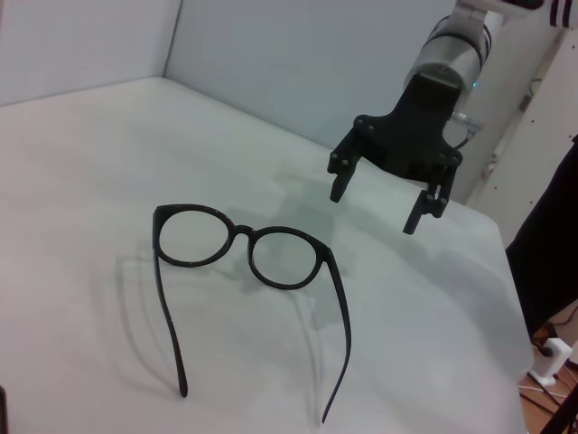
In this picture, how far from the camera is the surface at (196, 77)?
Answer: Approx. 0.909 m.
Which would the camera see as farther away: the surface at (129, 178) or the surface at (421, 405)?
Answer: The surface at (129, 178).
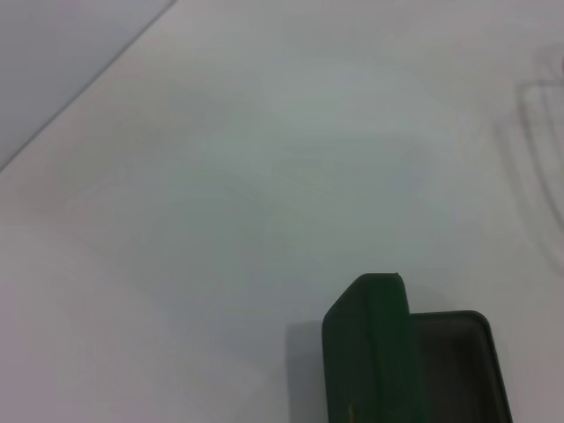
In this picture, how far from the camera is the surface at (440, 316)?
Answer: Approx. 0.270 m.
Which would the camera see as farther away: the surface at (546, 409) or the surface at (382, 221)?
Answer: The surface at (382, 221).
